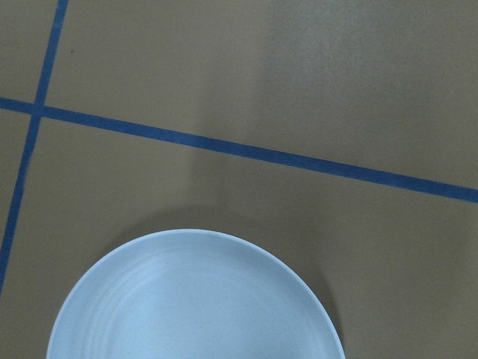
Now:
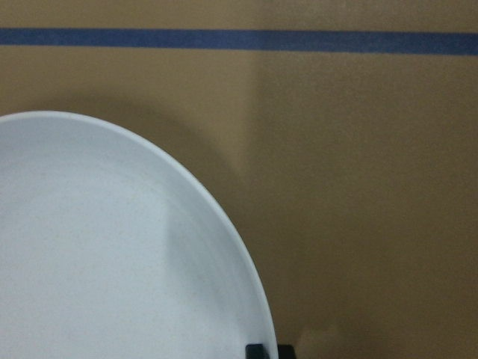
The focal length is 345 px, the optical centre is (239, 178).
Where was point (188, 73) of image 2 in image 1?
[256, 175]
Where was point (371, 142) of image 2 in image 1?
[369, 236]
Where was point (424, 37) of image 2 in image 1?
[407, 177]
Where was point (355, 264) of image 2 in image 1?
[352, 310]
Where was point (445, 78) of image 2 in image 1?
[417, 203]
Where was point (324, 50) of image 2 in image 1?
[346, 174]
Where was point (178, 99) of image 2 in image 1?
[248, 191]
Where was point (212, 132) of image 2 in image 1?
[268, 215]
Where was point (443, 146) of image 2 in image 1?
[411, 244]
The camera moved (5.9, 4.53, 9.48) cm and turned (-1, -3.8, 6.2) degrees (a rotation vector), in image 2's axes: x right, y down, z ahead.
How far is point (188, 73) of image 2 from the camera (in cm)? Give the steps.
In image 1: (256, 175)
Lens distortion: small
Without the rotation = (256, 175) rotated by (1, 3.8, -6.2) degrees = (278, 166)
Disparity in y = 166 - 73 = 93 px
Pixels from centre = 166 - 178 = -12 px
Depth = (focal length * move down - pixels from centre * move ahead) / disparity = (345 * 4.53 - (-12) * 9.48) / 93 = (1562.85 - (-113.76)) / 93 = 1676.61 / 93 = 18.0 cm
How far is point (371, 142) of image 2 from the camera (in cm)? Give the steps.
In image 1: (369, 236)
Lens distortion: small
Without the rotation = (369, 236) rotated by (1, 3.8, -6.2) degrees = (401, 215)
Disparity in y = 215 - 142 = 73 px
Pixels from centre = 215 - 178 = 37 px
Depth = (focal length * move down - pixels from centre * move ahead) / disparity = (345 * 4.53 - 37 * 9.48) / 73 = (1562.85 - 350.76) / 73 = 1212.09 / 73 = 16.6 cm
